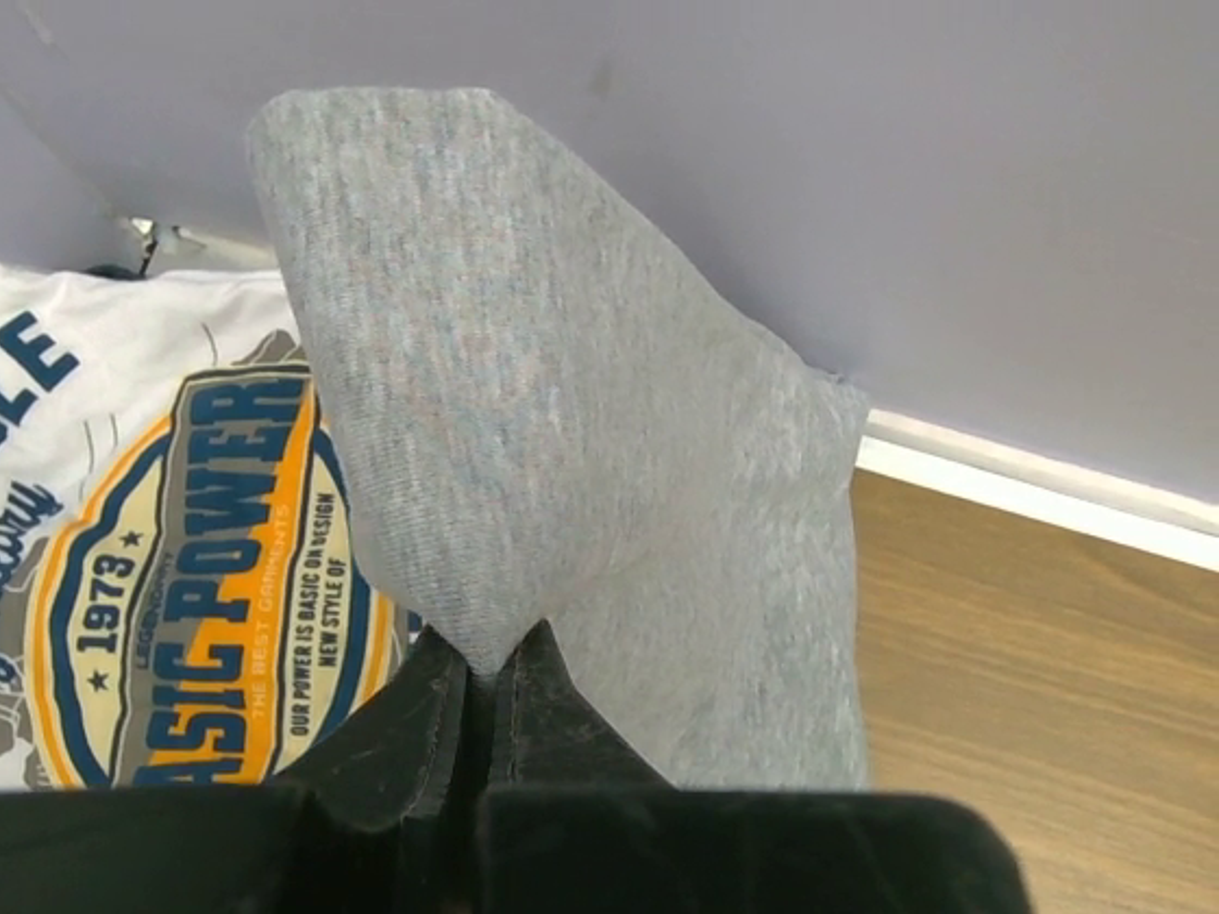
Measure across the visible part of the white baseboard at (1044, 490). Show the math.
True size ~ 2.2 cm
Endpoints: (1036, 519), (1053, 461)
Size in the image = sqrt((1053 - 1036)**2 + (519 - 461)**2) = 60 px
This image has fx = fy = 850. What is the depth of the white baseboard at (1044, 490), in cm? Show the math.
Distance from the camera = focal length * true size / size in the image = 850 * 2.2 / 60 = 31.2 cm
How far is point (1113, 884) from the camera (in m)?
0.28
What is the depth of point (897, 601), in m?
0.30
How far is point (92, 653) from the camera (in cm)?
28.6
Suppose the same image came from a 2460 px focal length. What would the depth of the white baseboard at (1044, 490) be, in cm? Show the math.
Distance from the camera = focal length * true size / size in the image = 2460 * 2.2 / 60 = 90.2 cm
